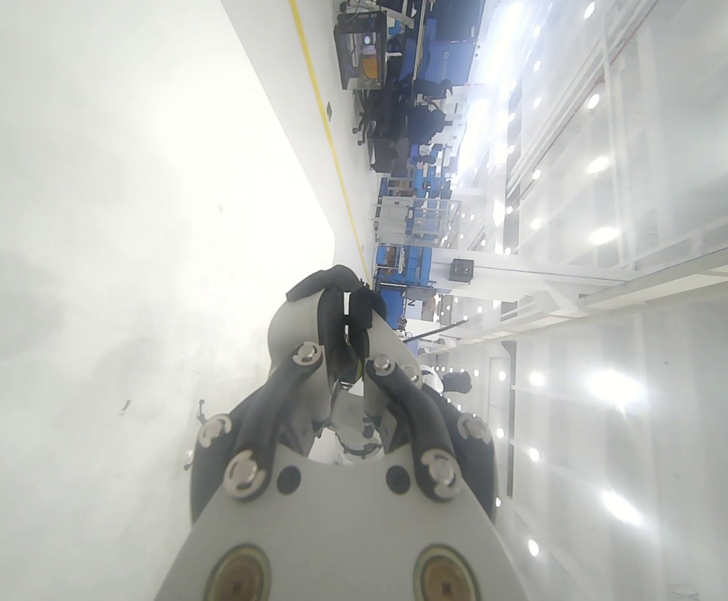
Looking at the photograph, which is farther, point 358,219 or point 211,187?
point 358,219

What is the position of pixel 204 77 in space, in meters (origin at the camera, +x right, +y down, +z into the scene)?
(-0.142, -0.216, 0.247)

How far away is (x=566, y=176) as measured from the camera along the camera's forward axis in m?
6.972

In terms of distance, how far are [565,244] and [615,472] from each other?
5.429 metres

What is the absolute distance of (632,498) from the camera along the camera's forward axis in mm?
5271

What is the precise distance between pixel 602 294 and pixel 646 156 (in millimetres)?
3231

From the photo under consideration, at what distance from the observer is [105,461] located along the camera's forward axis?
196 millimetres

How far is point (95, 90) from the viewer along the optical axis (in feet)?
0.542

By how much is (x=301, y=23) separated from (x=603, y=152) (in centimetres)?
843.4

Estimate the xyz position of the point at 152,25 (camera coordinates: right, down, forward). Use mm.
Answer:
(-152, -210, 196)

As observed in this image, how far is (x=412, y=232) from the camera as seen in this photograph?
5989 mm

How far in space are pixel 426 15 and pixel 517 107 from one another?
22.781 feet

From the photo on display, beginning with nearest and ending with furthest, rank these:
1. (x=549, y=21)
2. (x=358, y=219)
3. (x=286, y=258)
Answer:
1. (x=286, y=258)
2. (x=358, y=219)
3. (x=549, y=21)

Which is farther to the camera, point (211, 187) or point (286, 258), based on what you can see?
point (286, 258)

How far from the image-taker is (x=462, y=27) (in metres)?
2.185

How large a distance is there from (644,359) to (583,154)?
5439 mm

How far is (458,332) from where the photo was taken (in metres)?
8.632

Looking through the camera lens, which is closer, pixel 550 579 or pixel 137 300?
pixel 137 300

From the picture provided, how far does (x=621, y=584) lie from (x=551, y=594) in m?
1.874

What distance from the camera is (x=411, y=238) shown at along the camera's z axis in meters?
6.181

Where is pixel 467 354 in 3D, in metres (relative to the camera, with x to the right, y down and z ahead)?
(4.233, 2.018, 9.103)

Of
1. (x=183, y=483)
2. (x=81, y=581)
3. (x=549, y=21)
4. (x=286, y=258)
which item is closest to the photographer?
(x=81, y=581)

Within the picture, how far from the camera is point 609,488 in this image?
5653 mm
